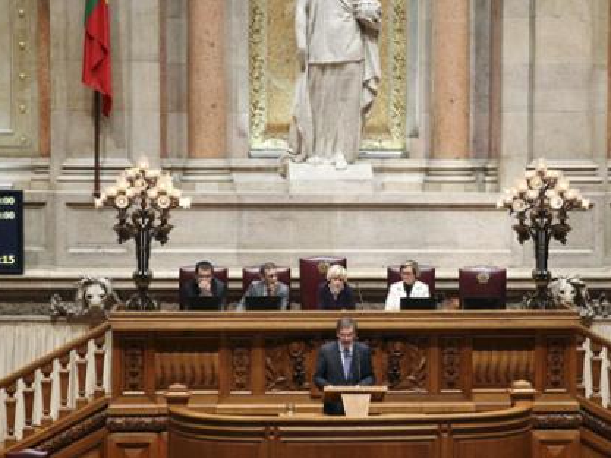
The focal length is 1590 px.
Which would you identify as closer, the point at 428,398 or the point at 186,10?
the point at 428,398

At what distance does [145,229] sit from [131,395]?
1.78 m

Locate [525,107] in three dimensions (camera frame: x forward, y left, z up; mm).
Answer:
(15939, -2215, 1226)

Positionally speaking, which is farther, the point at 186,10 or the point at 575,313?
the point at 186,10

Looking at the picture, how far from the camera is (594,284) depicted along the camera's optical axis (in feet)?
50.7

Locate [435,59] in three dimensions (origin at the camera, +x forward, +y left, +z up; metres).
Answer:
(16.58, -1.37, 1.78)

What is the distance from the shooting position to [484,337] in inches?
500

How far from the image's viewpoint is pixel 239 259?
15568 millimetres

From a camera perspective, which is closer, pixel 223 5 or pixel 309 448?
pixel 309 448

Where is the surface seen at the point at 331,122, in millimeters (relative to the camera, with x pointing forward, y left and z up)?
(15870, -264, 1070)

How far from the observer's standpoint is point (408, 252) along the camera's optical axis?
15598 millimetres

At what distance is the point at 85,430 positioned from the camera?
1270cm

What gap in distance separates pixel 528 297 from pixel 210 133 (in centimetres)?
410

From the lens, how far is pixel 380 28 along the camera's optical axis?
16.2 metres

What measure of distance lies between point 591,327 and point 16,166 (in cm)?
608

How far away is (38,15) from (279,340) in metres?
5.51

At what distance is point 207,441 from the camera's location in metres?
11.7

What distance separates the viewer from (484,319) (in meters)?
12.6

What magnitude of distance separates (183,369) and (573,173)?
5.13 meters

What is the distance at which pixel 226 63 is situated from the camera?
16.6 metres

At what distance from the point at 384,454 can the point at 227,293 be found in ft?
12.8
